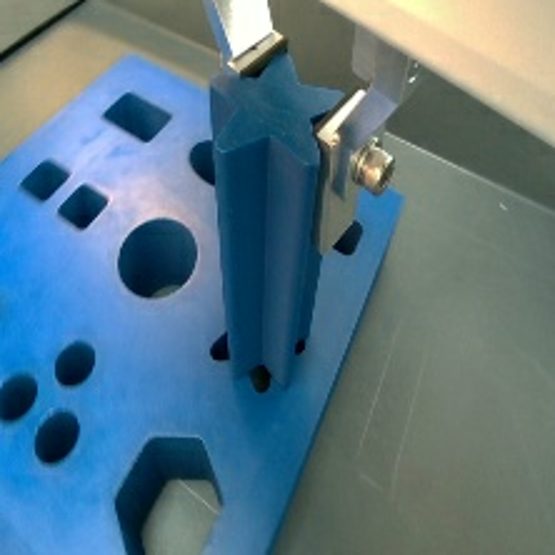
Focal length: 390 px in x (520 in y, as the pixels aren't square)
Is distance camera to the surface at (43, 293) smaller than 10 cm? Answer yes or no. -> no
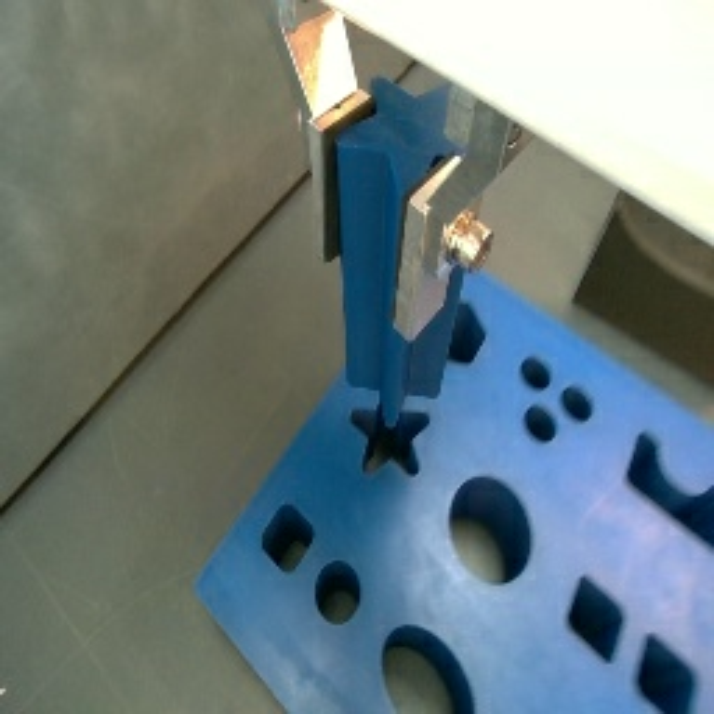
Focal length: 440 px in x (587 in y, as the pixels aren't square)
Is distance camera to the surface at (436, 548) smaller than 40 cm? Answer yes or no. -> yes
